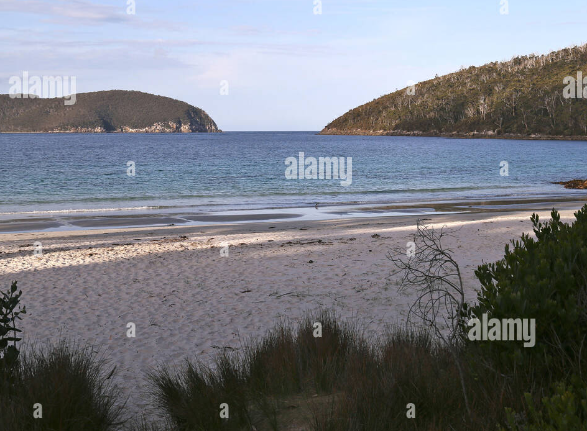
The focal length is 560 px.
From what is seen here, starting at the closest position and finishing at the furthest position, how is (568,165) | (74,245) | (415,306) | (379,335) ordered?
(379,335)
(415,306)
(74,245)
(568,165)

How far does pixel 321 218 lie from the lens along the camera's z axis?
25.0 m

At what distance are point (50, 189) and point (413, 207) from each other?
27.5 meters

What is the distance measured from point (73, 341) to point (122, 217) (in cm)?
1919

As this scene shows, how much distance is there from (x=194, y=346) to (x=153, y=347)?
61 centimetres

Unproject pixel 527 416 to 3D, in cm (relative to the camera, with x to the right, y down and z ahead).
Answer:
(156, 134, 370)

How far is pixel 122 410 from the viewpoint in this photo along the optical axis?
5.65 m

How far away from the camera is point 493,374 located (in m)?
4.35

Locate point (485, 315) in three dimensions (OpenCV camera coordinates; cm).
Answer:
(150, 78, 436)

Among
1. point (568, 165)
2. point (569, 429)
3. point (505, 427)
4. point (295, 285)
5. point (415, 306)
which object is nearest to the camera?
point (569, 429)

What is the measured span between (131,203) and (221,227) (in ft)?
44.5

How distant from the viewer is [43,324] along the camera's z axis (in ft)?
30.9

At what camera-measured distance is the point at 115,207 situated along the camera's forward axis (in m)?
31.7

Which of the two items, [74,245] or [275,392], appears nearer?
[275,392]

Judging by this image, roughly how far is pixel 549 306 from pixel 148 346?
5.87 m

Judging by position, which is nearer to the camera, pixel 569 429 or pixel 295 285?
pixel 569 429

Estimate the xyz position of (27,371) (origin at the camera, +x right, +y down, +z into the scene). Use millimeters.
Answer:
(-2456, 1445, 5358)

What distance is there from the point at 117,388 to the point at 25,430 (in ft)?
6.42

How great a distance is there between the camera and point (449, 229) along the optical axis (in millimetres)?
19163

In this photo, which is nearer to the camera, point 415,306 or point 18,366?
point 18,366

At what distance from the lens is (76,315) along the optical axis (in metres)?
10.0

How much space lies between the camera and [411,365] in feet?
16.0

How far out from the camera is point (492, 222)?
20875mm
